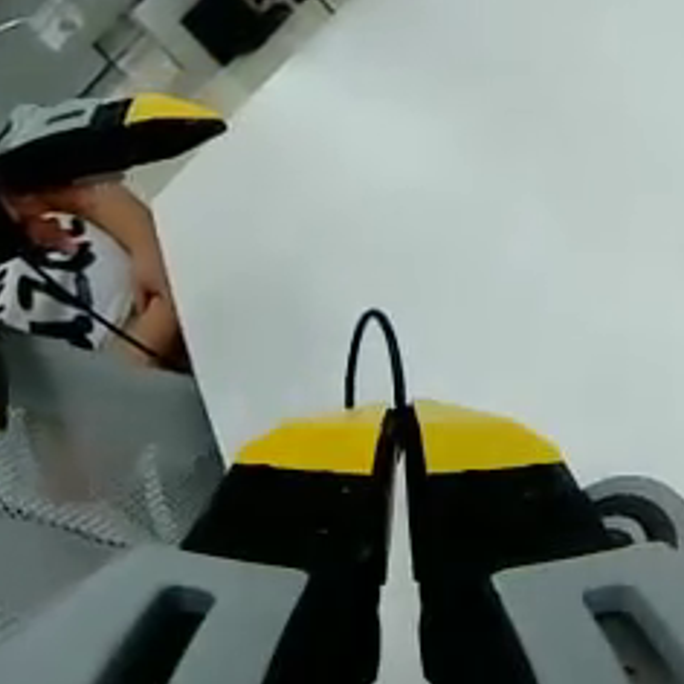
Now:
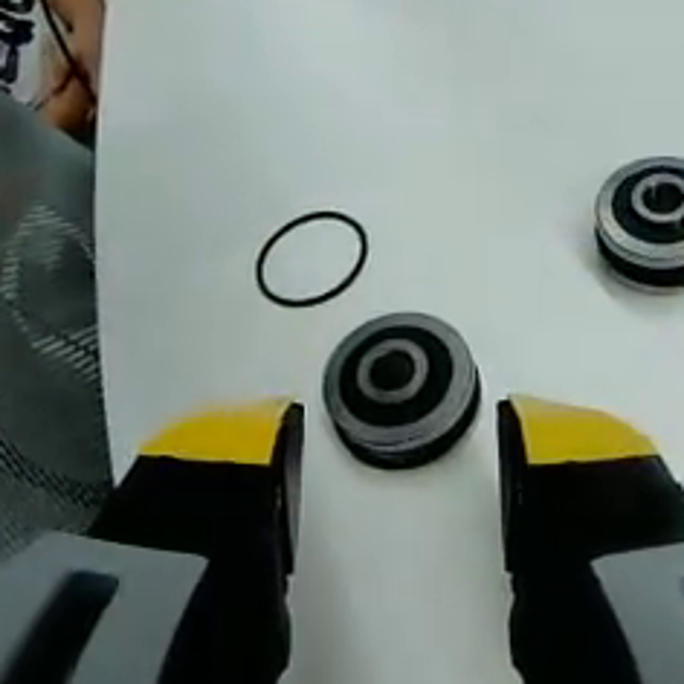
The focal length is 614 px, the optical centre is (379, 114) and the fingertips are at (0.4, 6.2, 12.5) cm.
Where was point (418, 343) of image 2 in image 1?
[633, 517]
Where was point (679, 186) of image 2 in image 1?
out of view
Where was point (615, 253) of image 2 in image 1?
out of view
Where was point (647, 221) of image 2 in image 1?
out of view
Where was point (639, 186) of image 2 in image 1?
out of view
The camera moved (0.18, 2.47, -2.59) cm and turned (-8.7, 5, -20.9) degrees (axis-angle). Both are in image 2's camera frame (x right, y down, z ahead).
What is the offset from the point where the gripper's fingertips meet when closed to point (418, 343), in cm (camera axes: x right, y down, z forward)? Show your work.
Same point in image 1: (633, 517)
Lens distortion: too large to triangulate
Depth by eye ≈ 15.6 cm
Right of the camera ≈ 1.1 cm
Down from the camera ≈ 6.1 cm
From the fingertips = (right, down, depth) - fingertips = (1.1, 6.1, 15.6) - (0.4, 6.2, 12.5) = (0.7, -0.1, 3.1) cm
Would the fingertips close on that exact spot? no
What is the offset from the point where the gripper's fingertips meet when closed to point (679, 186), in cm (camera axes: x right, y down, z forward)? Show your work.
Same point in image 1: out of view, so can't triangulate
Depth by eye ≈ 16.6 cm
Right of the camera ≈ 8.9 cm
Down from the camera ≈ 2.1 cm
From the fingertips = (right, down, depth) - fingertips = (8.9, 2.1, 16.6) - (0.4, 6.2, 12.5) = (8.5, -4.1, 4.1) cm
Would the fingertips close on that exact spot? no
